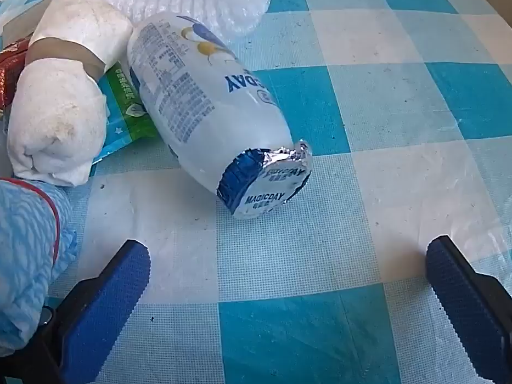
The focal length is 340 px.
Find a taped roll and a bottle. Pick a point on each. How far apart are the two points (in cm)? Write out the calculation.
Taped roll: at (63, 92), depth ≈ 9.9 cm
Bottle: at (206, 103), depth ≈ 9.8 cm
Offset across the image ≈ 5.5 cm
Depth offset = 9.9 - 9.8 = 0.1 cm
Distance = √(offset across the image² + depth offset²) = √(5.5² + 0.1²) = 5.5 cm
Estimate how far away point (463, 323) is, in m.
0.08
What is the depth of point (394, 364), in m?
0.09
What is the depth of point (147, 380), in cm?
8.3
